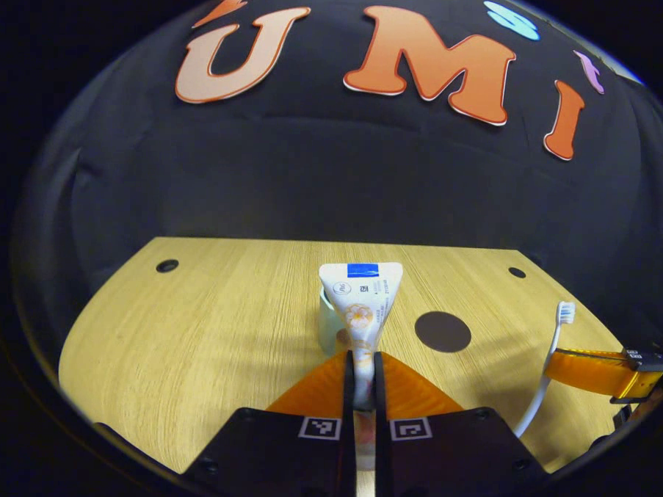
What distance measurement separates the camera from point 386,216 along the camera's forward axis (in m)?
0.524

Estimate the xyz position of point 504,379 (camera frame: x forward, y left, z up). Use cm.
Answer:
(21.0, -23.5, -20.7)

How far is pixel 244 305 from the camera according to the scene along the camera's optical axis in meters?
0.358

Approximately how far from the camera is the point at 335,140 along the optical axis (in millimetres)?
425

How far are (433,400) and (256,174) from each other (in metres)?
0.511

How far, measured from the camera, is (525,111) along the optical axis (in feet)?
1.043

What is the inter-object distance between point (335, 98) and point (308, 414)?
503mm

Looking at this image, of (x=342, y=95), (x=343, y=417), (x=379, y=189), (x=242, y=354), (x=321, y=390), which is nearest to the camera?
(x=343, y=417)

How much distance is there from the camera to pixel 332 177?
1.550 feet

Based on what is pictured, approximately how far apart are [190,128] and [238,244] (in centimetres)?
34.3

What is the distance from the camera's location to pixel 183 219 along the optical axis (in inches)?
20.64

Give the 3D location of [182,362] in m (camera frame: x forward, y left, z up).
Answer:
(0.236, 0.210, -0.168)

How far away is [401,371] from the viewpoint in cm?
10.5

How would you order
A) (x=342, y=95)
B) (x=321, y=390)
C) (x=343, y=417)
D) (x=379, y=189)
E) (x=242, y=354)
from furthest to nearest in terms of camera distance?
(x=379, y=189)
(x=342, y=95)
(x=242, y=354)
(x=321, y=390)
(x=343, y=417)

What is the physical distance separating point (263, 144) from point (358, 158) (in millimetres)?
198

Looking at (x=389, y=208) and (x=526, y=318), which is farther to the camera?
(x=389, y=208)

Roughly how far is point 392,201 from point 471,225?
0.230m

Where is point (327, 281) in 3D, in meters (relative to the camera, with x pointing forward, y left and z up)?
(0.138, 0.003, -0.022)

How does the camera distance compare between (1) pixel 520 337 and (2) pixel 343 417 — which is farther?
(1) pixel 520 337

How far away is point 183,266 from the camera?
445 mm

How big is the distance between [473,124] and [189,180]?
25.88 inches

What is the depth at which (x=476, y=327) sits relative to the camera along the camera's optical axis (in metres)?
0.314

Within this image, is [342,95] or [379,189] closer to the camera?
[342,95]
